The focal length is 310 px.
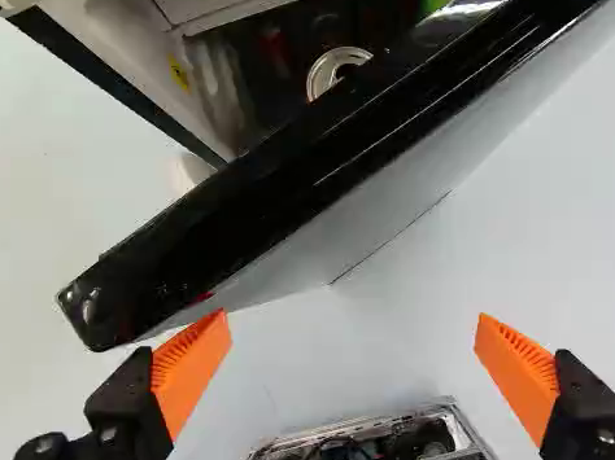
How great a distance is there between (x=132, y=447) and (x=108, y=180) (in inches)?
44.91

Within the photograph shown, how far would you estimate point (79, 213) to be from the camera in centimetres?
107.8

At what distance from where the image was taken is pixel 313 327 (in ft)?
2.923

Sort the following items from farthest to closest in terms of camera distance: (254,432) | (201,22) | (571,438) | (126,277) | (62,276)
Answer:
1. (62,276)
2. (254,432)
3. (201,22)
4. (126,277)
5. (571,438)

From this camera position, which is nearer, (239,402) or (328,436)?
(328,436)

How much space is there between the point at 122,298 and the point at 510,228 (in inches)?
38.09

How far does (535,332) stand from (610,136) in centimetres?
63.8

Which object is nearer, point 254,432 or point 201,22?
point 201,22

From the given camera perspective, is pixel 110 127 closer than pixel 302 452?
No

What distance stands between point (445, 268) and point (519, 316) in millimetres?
253

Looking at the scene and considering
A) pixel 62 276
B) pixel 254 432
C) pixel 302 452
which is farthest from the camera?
pixel 62 276

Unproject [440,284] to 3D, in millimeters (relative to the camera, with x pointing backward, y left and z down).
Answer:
(-850, -388, 159)

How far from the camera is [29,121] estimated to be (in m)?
1.170

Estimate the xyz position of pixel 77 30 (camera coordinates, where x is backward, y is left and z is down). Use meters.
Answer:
(-0.223, 0.142, -0.124)

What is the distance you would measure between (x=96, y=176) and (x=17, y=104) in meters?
0.407

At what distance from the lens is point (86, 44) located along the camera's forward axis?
0.234 metres

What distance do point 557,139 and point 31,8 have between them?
1.128m

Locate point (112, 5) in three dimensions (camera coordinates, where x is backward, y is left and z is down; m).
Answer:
(-0.237, 0.129, -0.150)

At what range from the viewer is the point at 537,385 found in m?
0.106

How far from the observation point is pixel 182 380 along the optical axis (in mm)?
136

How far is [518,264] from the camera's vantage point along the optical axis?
0.820 meters

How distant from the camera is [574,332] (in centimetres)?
76.2

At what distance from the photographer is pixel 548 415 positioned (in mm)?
97
